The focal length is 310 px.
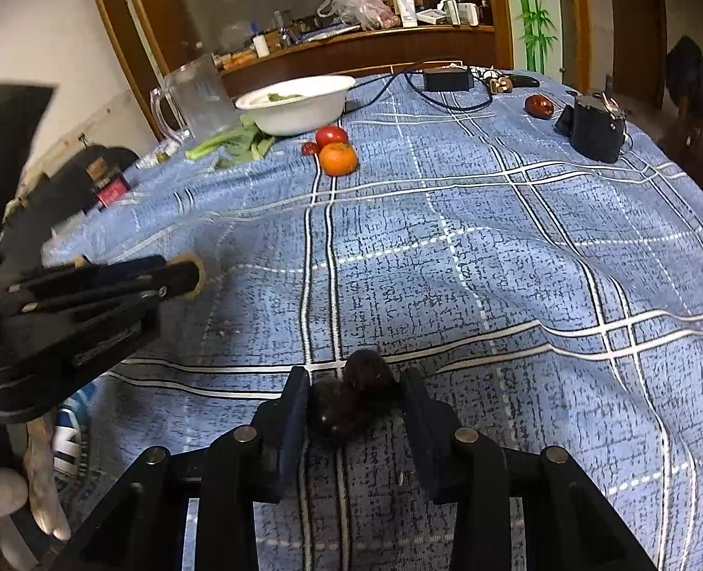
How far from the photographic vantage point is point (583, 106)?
0.190 metres

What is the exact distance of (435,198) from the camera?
210mm

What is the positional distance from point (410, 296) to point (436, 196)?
93mm

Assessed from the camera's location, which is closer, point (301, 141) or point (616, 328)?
point (616, 328)

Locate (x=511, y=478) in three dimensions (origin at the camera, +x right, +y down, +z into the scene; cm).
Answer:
(4.2, 5.0, 6.1)

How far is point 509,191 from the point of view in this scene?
0.655 ft

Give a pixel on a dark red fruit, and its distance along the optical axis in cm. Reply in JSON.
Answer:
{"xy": [539, 105], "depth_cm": 27.1}

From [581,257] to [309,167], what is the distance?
0.239 metres

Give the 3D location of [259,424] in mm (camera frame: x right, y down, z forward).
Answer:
(-28, 42, 83)

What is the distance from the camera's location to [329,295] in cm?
17.1

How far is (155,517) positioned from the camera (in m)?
0.041

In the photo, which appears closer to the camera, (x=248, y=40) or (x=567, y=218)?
(x=567, y=218)

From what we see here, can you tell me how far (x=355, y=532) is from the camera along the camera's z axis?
91mm

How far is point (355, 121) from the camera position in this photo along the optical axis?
13.15 inches

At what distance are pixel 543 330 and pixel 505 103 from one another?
1.147 feet

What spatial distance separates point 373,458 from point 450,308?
79 mm

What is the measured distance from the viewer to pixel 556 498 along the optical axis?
0.154ft

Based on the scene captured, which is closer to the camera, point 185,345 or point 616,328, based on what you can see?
point 616,328
